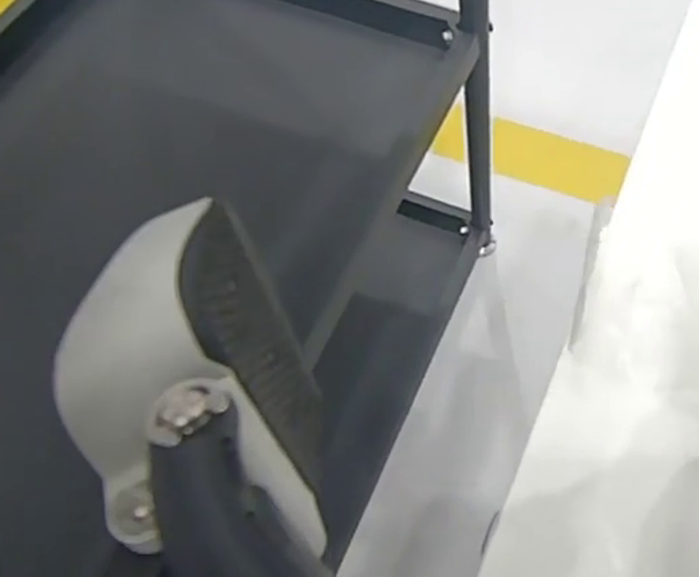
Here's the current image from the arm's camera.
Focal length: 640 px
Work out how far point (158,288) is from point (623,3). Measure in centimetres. 119.5 cm
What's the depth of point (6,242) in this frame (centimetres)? 53.3 cm
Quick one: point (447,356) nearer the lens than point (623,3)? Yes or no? Yes
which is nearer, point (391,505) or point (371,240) Point (371,240)
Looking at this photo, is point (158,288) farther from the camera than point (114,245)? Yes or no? No
